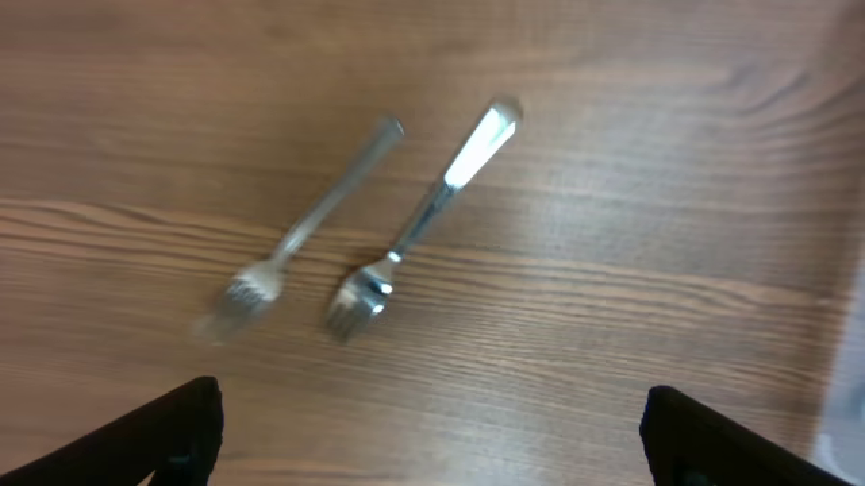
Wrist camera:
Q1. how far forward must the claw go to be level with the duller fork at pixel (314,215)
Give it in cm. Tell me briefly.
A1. 18.6 cm ahead.

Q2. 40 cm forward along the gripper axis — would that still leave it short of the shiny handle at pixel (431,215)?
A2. no

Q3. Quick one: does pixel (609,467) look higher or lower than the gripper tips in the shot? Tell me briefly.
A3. In the shot, pixel (609,467) appears lower than the gripper tips.

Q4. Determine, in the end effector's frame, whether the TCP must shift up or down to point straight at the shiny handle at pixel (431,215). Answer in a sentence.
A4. Move the gripper down.

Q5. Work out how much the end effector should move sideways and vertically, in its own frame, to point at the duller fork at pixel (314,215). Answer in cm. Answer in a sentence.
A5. You'd move 7.5 cm to the left and 3.4 cm down.

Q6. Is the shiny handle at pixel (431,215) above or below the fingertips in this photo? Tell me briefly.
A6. The shiny handle at pixel (431,215) appears above the fingertips in the photo.

